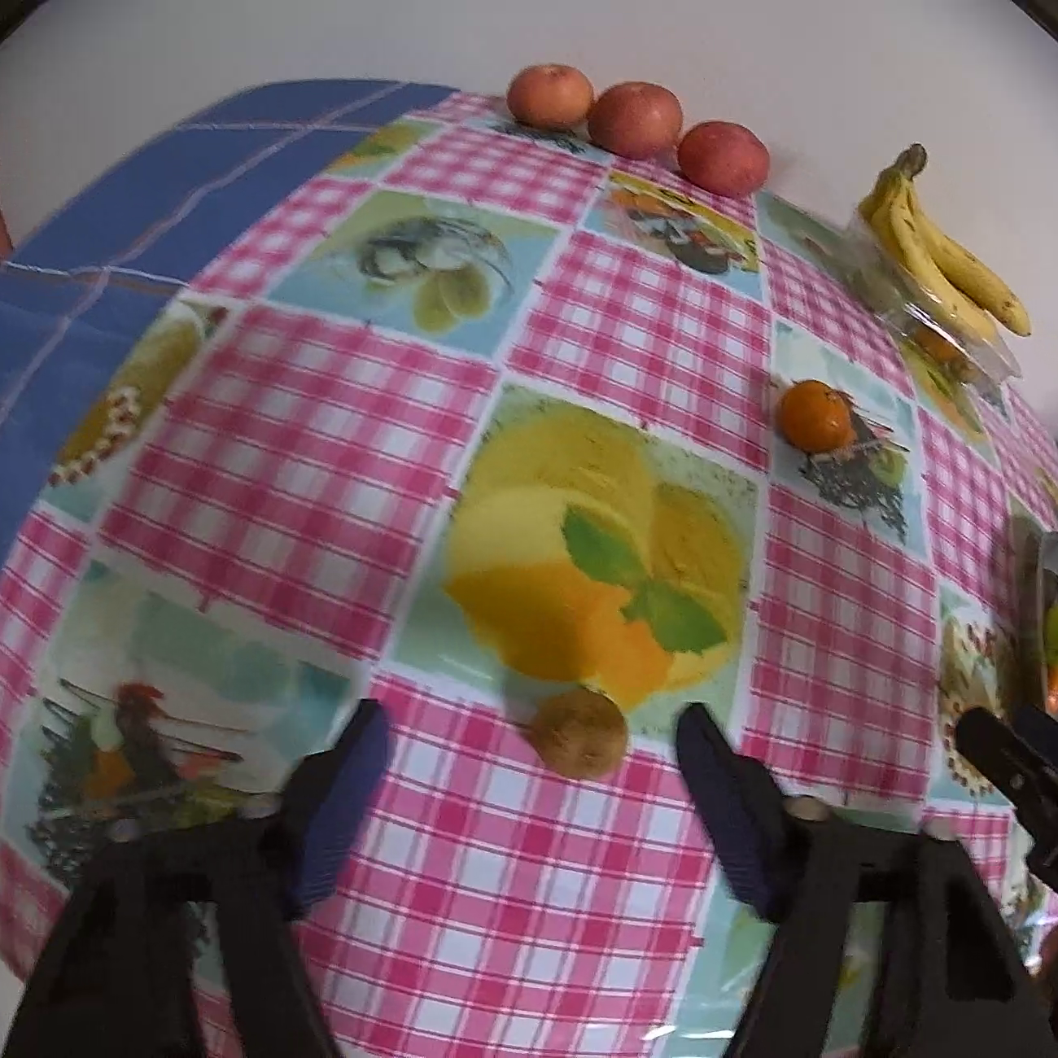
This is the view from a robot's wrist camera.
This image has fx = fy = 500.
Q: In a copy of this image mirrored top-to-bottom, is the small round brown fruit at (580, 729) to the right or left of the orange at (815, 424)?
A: left
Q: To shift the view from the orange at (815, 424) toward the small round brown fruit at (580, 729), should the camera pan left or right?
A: left
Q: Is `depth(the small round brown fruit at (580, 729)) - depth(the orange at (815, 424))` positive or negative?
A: negative
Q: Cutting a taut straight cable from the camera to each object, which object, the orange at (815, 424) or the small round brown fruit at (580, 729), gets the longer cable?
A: the orange
